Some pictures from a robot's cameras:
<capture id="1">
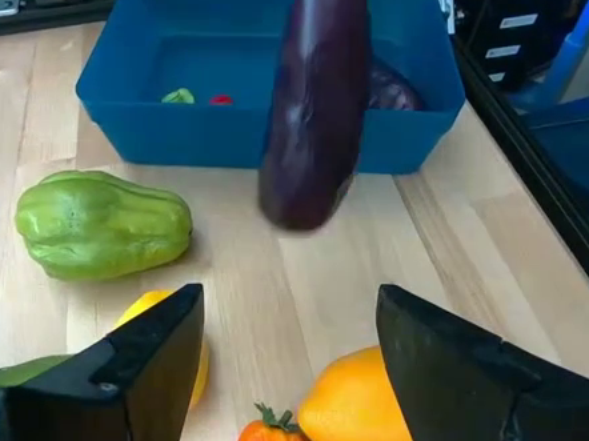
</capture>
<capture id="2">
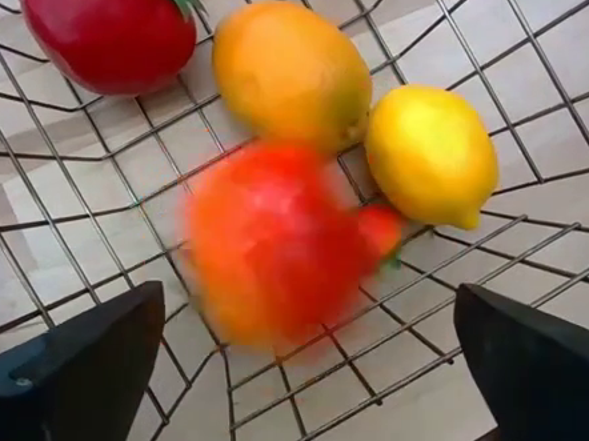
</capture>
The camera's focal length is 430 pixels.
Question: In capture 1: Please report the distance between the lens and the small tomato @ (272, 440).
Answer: 7.8 in.

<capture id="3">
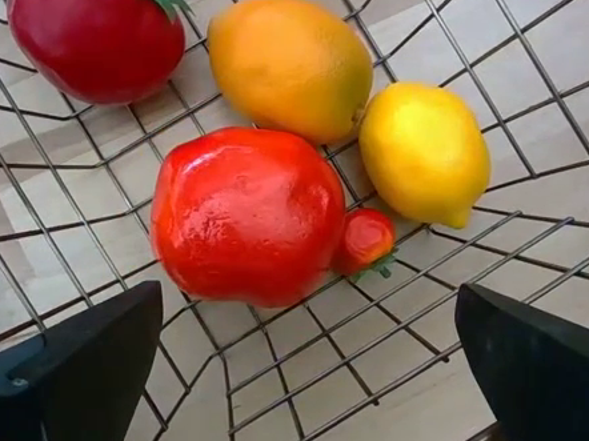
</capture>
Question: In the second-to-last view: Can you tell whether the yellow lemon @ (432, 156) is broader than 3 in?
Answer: No.

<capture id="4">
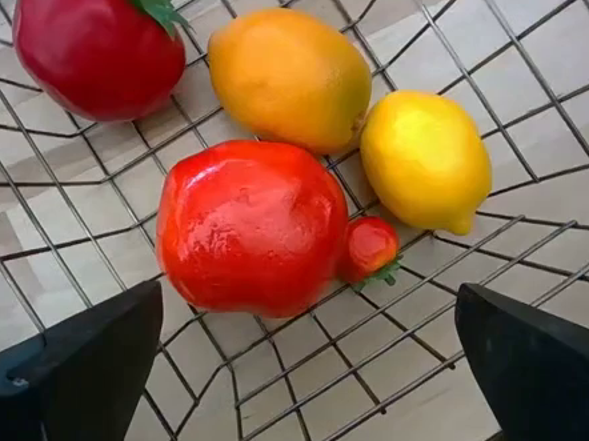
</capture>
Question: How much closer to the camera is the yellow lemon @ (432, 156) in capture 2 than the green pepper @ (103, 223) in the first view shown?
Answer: 2.7 in.

